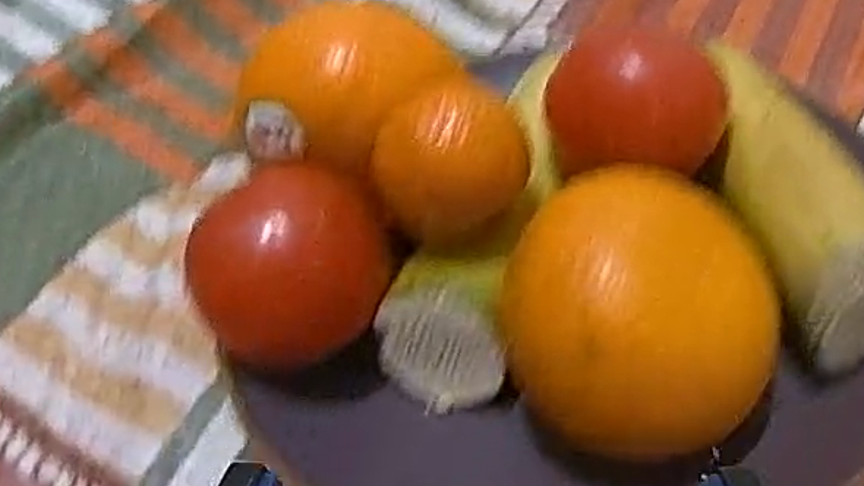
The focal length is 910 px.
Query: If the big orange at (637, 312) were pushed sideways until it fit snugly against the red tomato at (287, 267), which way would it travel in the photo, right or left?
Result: left
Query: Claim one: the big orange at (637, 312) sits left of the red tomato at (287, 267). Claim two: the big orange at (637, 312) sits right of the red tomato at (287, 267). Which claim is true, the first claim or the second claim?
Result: the second claim
